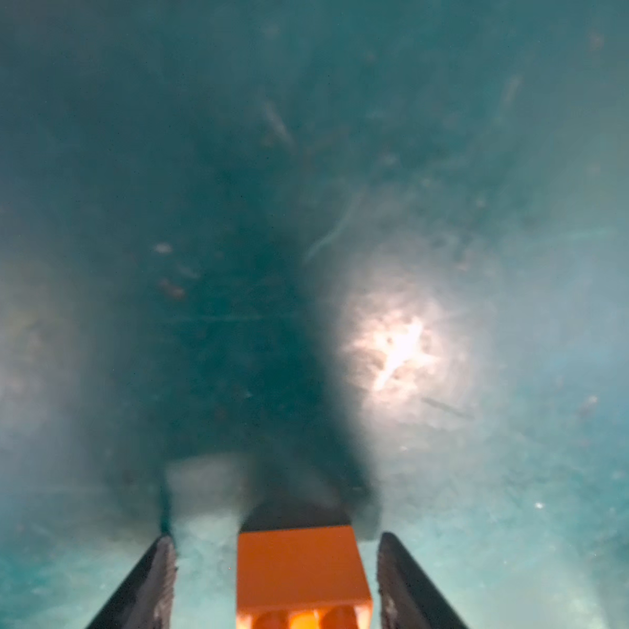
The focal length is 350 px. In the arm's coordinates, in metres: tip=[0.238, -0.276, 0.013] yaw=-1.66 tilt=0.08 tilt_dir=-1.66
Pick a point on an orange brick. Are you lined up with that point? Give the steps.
Orange brick: pixel (301, 577)
Going straight down, the gripper lands at: (276, 531)
Error right in the picture ≈ 0.005 m
Error up in the picture ≈ -0.001 m
Picture right, in the arm's axes = (cos(yaw), sin(yaw)) = (cos(-1.66), sin(-1.66)) = (-0.089, -0.996)
Picture up, in the arm's axes = (-sin(yaw), cos(yaw)) = (0.996, -0.089)
Move = error right * picture right + error up * picture up = 0.005 * (-0.089, -0.996) + (-0.001) * (0.996, -0.089) = (-0.001, -0.005) m
Goal = tip + move = (0.238, -0.276) + (-0.001, -0.005) = (0.237, -0.281) m
Length of the move = sqrt((-0.001)^2 + (-0.005)^2) = 0.005 m
Lined up (within 0.02 m)? 0.005 < 0.02, so yes
